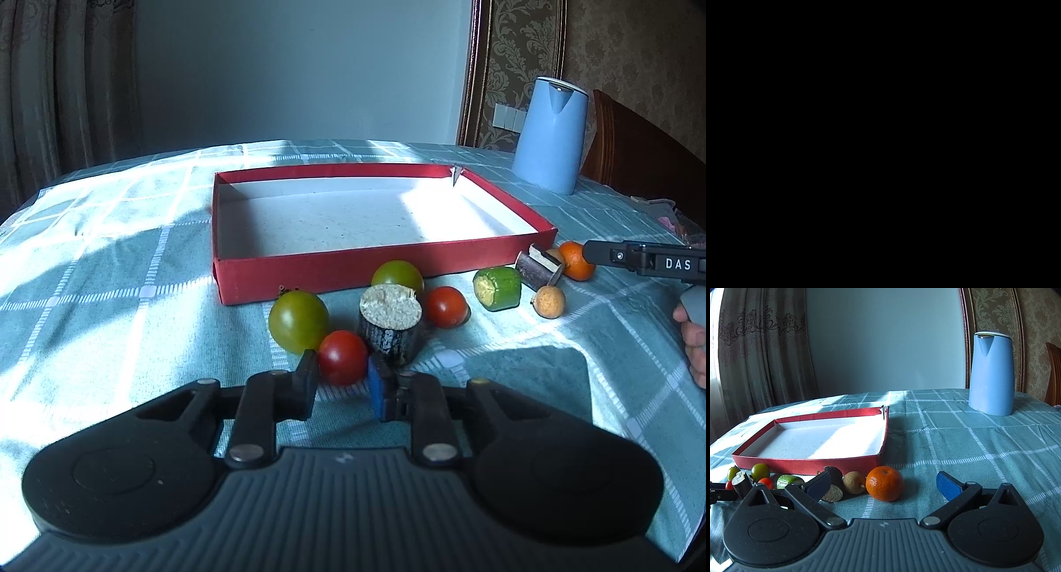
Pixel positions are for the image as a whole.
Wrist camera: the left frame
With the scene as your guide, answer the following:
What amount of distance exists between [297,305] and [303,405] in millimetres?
76

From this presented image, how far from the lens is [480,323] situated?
212 millimetres

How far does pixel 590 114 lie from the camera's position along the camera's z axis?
3.219 ft

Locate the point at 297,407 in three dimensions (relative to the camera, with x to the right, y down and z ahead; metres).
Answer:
(-0.014, 0.039, 0.095)

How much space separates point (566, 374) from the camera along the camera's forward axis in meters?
0.17

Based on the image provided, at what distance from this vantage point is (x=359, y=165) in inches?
15.03

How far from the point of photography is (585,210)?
469 millimetres

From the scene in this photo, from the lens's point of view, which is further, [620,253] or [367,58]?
[367,58]

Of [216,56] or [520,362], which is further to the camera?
[216,56]

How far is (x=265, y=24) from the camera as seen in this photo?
877 mm

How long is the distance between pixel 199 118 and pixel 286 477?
4.270 ft

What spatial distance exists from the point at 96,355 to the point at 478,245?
0.927ft

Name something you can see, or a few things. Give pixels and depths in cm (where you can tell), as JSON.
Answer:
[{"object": "tan round fruit", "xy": [550, 302], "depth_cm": 21.0}, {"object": "red tomato", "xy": [342, 357], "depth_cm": 13.9}, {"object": "orange mandarin", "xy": [577, 260], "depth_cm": 25.7}, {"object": "blue kettle", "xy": [550, 133], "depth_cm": 50.7}, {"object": "wooden chair", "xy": [639, 145]}, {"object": "empty red box", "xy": [353, 268], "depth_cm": 21.9}]

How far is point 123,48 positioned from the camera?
78.6cm

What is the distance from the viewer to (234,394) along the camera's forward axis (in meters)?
0.09

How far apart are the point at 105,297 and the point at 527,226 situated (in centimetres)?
41.1

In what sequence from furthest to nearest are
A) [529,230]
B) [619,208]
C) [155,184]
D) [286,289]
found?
[619,208] > [155,184] > [529,230] > [286,289]

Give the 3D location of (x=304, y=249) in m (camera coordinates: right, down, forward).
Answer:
(-0.033, -0.024, 0.269)
